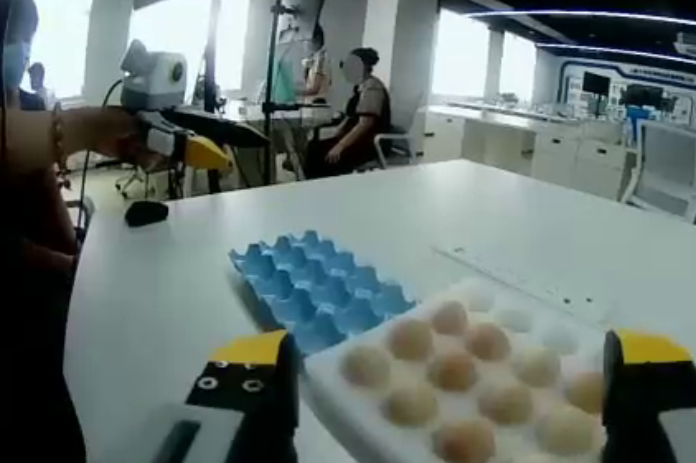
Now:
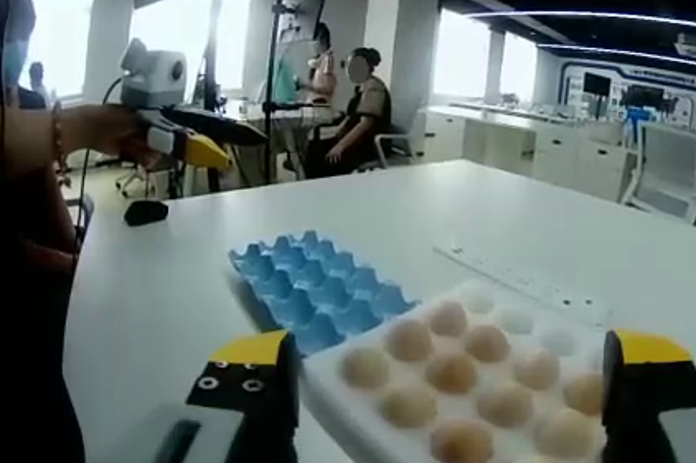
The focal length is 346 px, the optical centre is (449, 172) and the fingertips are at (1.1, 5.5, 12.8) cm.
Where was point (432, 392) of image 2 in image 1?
[434, 391]
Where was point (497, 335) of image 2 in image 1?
[497, 333]
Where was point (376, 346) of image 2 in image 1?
[377, 345]
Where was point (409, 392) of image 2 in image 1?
[411, 391]
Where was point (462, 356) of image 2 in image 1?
[463, 355]
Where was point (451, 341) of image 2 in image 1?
[451, 340]
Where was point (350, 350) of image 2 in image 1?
[351, 349]
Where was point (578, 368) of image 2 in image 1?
[578, 366]
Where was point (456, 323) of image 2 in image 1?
[456, 322]
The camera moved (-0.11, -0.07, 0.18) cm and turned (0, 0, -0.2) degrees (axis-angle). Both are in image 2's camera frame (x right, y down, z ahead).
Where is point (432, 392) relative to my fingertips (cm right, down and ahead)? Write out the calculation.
Same point in image 1: (434, 391)
Lens distortion: too large to triangulate
Depth ≈ 23.2 cm
Right of the camera ≈ -1.3 cm
Down from the camera ≈ 17.4 cm
From the fingertips = (right, down, depth) − fingertips = (-1.3, 17.4, 23.2) − (1.1, 5.5, 12.8) = (-2.4, 11.9, 10.4) cm
Between the fingers? no
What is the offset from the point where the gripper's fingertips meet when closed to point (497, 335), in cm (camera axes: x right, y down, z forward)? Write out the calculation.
Same point in image 1: (497, 333)
Lens distortion: too large to triangulate
Depth ≈ 28.7 cm
Right of the camera ≈ 4.3 cm
Down from the camera ≈ 14.8 cm
From the fingertips = (right, down, depth) − fingertips = (4.3, 14.8, 28.7) − (1.1, 5.5, 12.8) = (3.2, 9.3, 15.9) cm
Between the fingers? no
